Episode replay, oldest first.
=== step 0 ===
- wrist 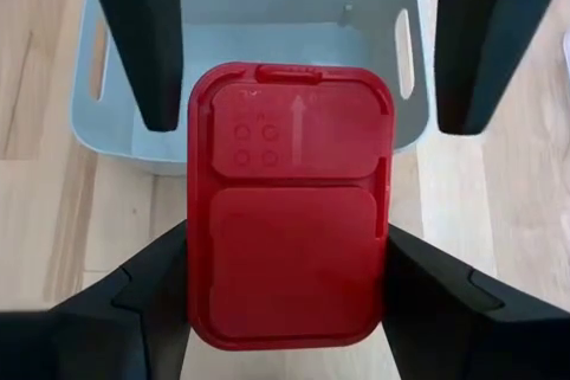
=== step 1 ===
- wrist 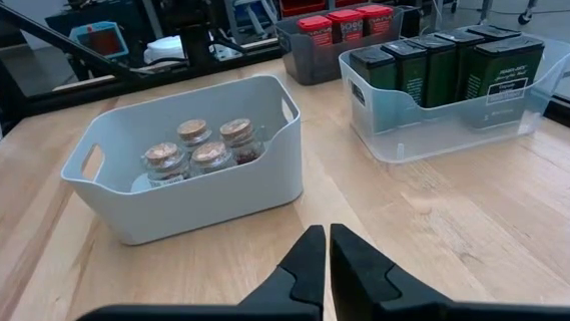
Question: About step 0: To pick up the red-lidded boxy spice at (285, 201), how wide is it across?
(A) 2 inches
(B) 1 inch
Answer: A

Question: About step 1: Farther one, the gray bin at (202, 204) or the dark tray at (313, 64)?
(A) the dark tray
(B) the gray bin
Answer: A

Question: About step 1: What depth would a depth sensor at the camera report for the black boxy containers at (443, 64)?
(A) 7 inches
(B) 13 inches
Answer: B

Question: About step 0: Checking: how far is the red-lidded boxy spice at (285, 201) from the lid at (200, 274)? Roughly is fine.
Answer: 1 inch

